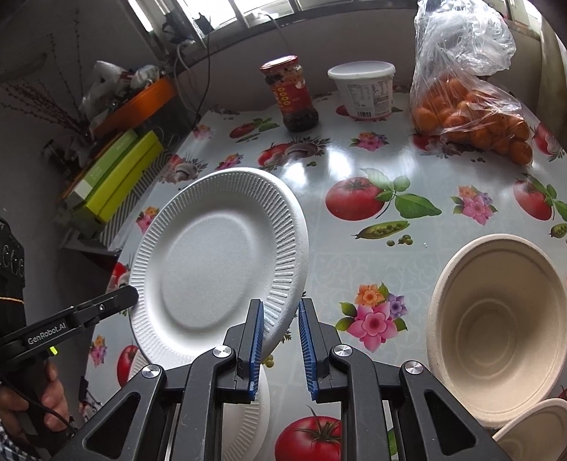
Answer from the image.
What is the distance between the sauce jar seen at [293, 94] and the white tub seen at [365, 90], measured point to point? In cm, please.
Approximately 11.7 cm
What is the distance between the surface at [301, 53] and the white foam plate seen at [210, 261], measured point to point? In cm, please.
Approximately 54.0 cm
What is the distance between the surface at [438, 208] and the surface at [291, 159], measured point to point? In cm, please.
Approximately 22.0 cm
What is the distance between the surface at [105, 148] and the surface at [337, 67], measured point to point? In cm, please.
Approximately 58.0 cm
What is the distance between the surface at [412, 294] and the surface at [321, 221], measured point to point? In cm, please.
Approximately 12.3 cm
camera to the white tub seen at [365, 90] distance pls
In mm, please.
Approximately 305 mm
